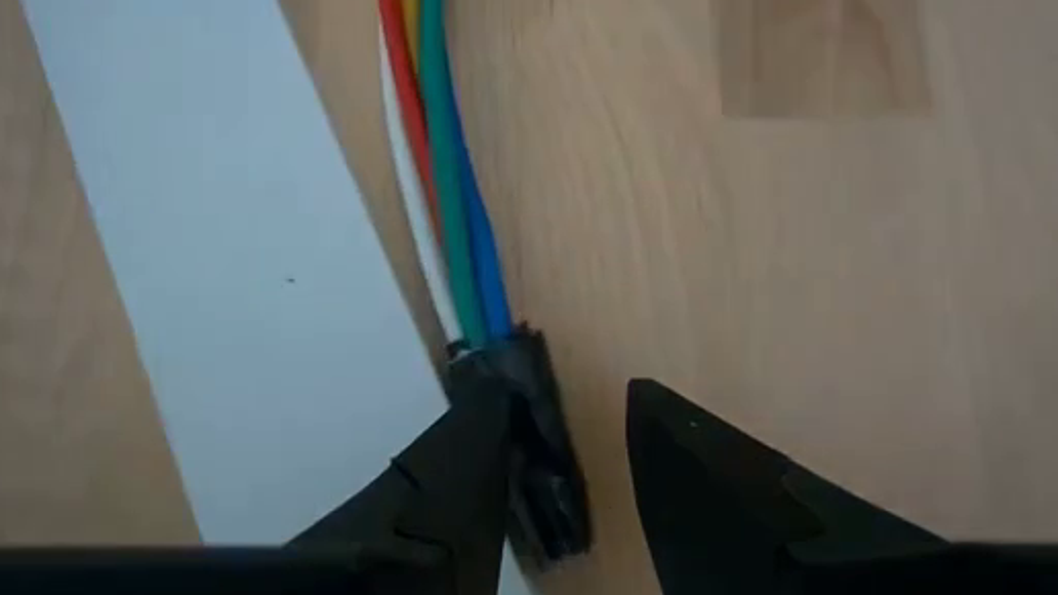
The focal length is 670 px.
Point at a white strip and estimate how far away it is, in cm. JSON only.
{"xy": [298, 392], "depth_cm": 13.0}
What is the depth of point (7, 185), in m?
0.142
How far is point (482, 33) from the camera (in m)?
0.143
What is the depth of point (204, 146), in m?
0.140
